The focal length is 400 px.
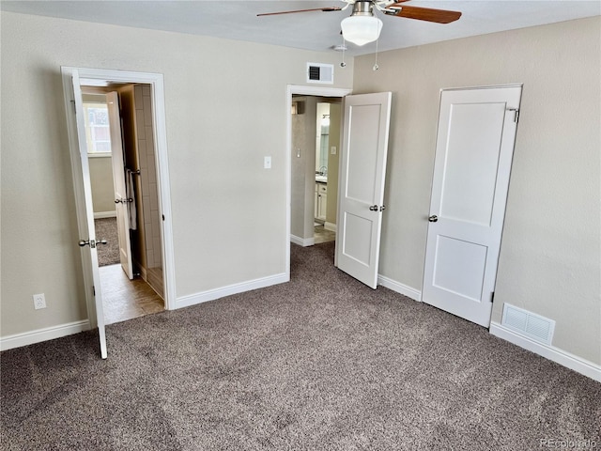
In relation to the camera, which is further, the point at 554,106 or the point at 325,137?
the point at 325,137

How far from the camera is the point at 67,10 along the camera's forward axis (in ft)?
8.68

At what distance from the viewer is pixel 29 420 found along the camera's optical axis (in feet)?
7.68

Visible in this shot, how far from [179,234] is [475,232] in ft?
8.72

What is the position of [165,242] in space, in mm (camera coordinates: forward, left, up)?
(3633, 1238, -160)

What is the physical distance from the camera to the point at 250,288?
13.9ft

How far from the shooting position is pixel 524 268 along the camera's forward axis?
3.15 m

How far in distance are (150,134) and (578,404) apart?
14.6 ft

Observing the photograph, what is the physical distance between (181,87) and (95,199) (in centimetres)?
481

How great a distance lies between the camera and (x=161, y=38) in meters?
3.24

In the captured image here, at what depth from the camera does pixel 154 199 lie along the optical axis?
4.59 m

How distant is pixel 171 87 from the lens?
337 centimetres

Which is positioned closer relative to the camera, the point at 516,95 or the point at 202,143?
the point at 516,95

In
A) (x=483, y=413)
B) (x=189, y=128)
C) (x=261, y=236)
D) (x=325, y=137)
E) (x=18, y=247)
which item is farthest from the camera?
(x=325, y=137)

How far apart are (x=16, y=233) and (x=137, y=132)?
174cm

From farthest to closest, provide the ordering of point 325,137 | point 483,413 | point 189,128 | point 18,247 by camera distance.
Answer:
point 325,137 → point 189,128 → point 18,247 → point 483,413

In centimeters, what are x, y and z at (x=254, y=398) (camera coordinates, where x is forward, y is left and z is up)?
(256, 30, -112)

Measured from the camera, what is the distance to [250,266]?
13.8 ft

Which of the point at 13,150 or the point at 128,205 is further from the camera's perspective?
the point at 128,205

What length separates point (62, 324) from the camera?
328 cm

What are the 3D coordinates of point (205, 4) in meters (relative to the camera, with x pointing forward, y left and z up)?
(2.46, 0.59, 1.38)

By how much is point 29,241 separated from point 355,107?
10.6 feet

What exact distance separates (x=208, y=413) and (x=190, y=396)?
23cm
